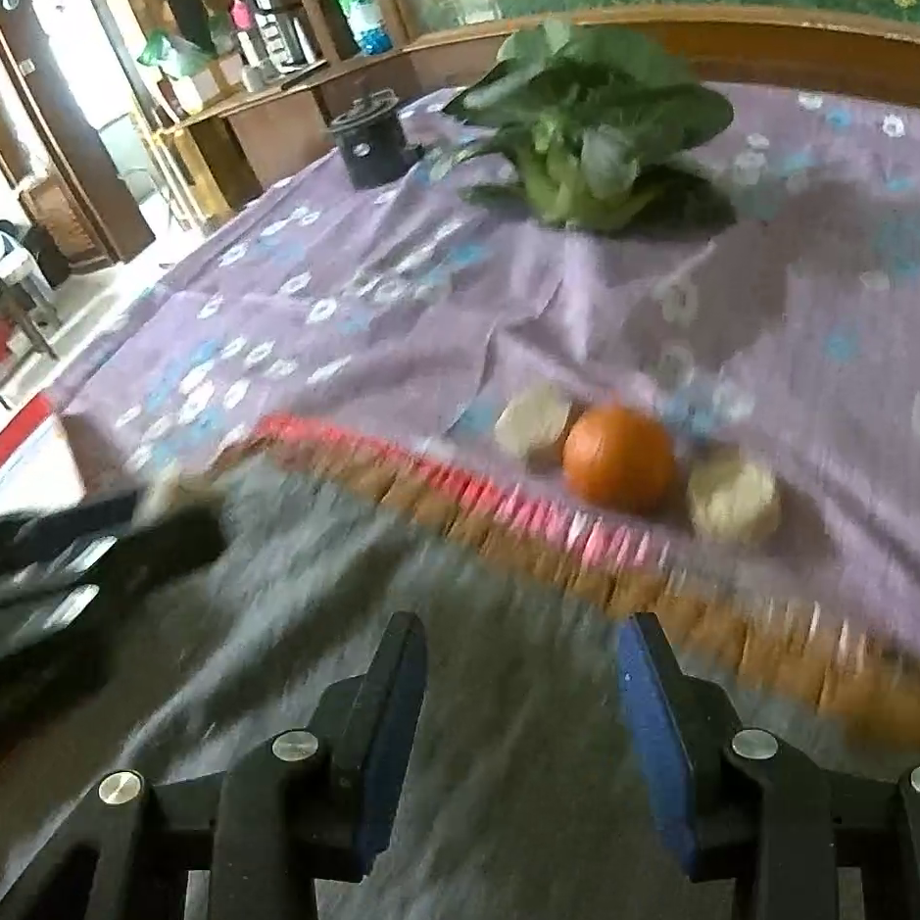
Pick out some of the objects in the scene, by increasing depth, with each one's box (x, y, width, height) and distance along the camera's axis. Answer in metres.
beige round object: [688, 451, 93, 93], 0.167 m
orange fruit: [562, 406, 114, 107], 0.174 m
beige round object: [494, 383, 79, 79], 0.211 m
green leafy vegetable: [433, 20, 301, 212], 0.251 m
black plastic object: [329, 90, 90, 98], 0.415 m

